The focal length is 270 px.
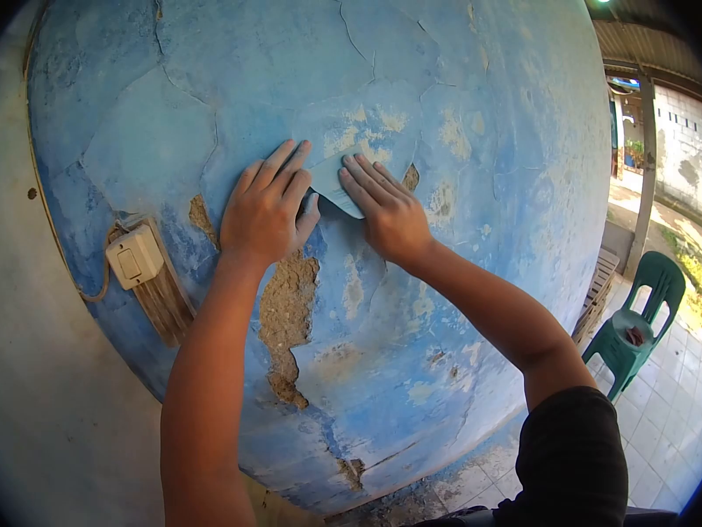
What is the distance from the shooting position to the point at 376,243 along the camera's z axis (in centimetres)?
34.3

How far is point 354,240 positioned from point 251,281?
0.17m

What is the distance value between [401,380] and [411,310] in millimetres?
202

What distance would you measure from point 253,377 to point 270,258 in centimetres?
24.9

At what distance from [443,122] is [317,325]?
0.39 metres

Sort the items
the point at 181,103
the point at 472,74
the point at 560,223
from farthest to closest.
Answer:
the point at 560,223 > the point at 472,74 > the point at 181,103

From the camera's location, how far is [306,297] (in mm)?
405

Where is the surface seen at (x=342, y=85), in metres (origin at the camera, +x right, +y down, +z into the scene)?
(-0.010, -0.235, 0.301)

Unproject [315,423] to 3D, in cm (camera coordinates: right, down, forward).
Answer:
(-7.9, 36.6, 53.6)

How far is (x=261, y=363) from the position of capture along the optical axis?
0.42 metres

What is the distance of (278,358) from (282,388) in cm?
8.0

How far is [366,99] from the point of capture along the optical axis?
12.57 inches

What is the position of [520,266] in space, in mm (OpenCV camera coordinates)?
(438, 4, 596)

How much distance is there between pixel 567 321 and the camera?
1.01 meters

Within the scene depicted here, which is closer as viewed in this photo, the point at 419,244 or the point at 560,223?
the point at 419,244

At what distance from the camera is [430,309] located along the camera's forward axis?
0.52 m

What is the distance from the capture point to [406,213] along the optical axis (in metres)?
0.33

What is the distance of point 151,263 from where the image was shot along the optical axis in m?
0.24

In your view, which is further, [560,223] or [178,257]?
[560,223]

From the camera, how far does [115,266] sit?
0.723ft

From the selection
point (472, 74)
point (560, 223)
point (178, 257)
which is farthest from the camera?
point (560, 223)

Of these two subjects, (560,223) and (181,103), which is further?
(560,223)

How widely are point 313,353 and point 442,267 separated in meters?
0.26
